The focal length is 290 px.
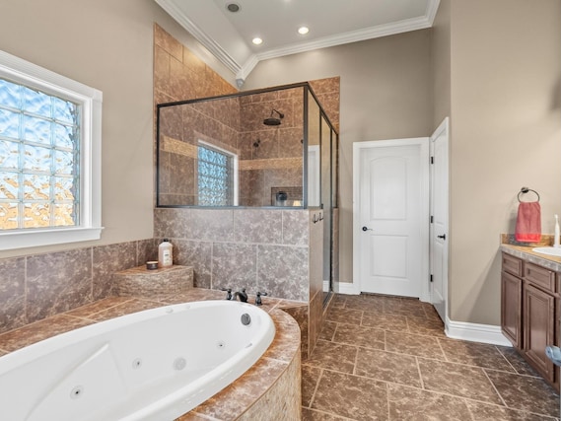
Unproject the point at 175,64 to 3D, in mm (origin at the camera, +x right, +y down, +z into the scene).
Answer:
(-1125, -1563, 3023)

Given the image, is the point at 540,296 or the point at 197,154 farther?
the point at 197,154

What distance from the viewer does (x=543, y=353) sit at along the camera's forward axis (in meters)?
1.94

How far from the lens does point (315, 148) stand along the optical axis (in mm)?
2847

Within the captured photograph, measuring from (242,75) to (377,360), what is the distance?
4050 millimetres

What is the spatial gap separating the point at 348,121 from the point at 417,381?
3.08 m

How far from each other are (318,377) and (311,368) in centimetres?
12

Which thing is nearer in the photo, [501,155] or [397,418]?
[397,418]

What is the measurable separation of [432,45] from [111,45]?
11.7 feet

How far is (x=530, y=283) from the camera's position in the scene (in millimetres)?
2130

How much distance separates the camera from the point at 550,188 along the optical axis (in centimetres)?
251

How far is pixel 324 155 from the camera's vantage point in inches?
132

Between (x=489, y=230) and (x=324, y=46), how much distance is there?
308cm

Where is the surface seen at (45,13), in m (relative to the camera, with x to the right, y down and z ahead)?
(-1.54, -1.29, 1.81)

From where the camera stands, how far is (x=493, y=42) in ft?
8.54

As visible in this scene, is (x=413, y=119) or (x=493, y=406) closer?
(x=493, y=406)

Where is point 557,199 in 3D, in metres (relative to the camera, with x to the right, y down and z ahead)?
(2.31, -0.09, 2.50)

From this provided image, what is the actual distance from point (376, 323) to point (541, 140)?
86.3 inches

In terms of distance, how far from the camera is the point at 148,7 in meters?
2.64

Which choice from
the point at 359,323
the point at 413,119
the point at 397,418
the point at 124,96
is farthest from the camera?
the point at 413,119

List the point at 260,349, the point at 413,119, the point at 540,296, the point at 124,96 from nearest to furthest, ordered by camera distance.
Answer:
the point at 260,349 → the point at 540,296 → the point at 124,96 → the point at 413,119

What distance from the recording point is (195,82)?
3.35 metres

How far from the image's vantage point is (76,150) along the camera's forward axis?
2.07m
